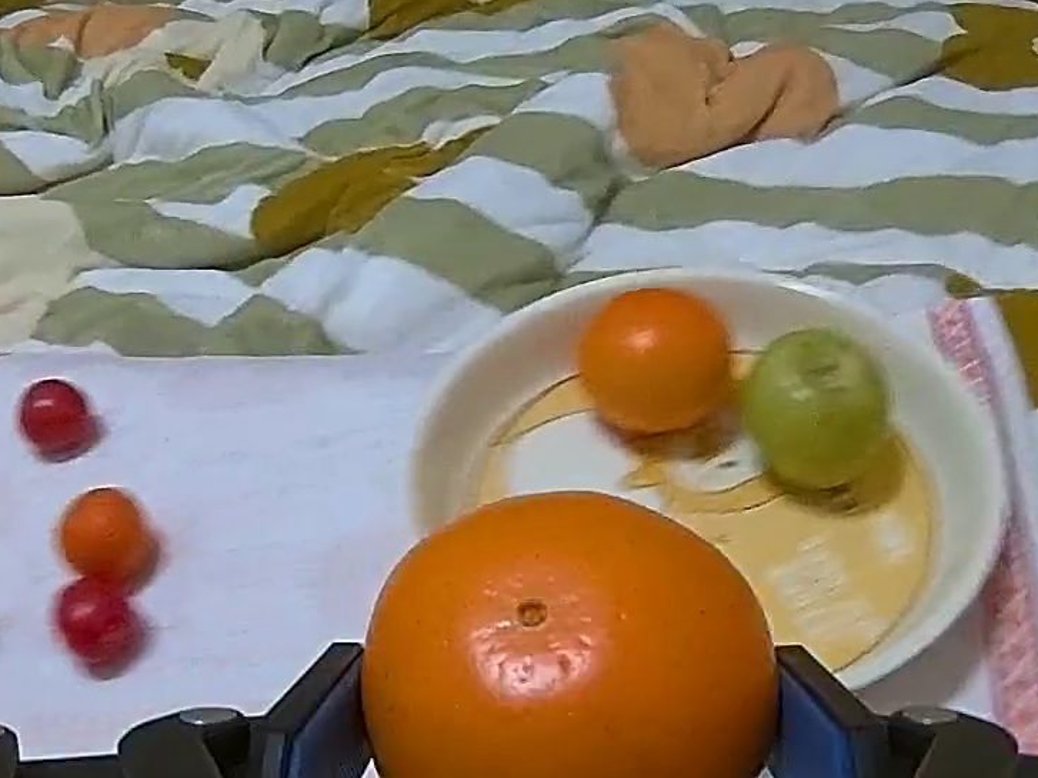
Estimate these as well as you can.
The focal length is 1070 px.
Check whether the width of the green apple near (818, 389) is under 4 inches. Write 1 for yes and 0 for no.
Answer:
1
